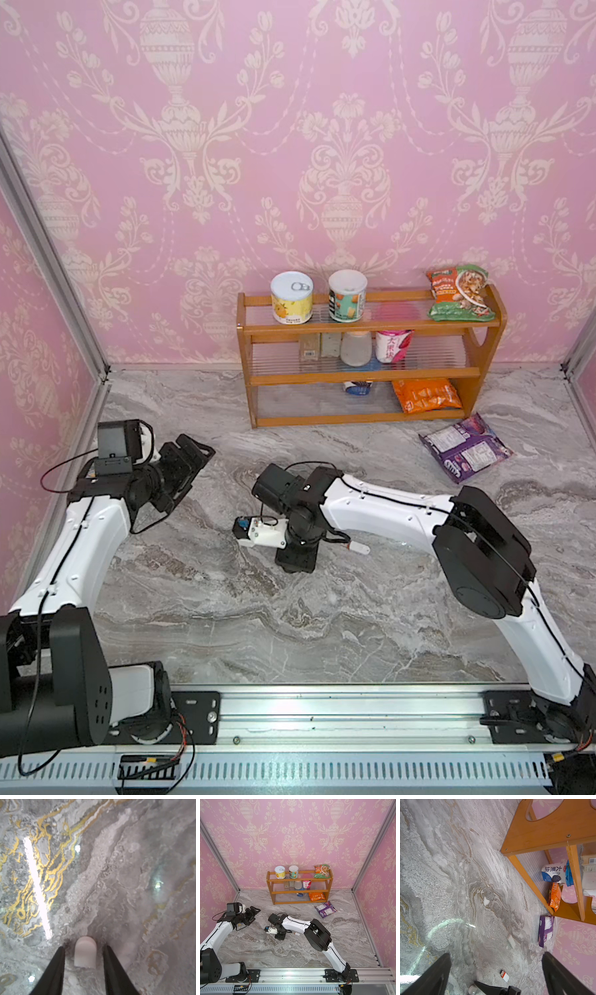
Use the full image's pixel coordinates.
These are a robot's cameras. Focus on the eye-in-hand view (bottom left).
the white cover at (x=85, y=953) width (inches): 0.6
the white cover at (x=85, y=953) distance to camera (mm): 91
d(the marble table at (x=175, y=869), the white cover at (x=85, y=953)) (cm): 8.0
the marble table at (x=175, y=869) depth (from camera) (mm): 79
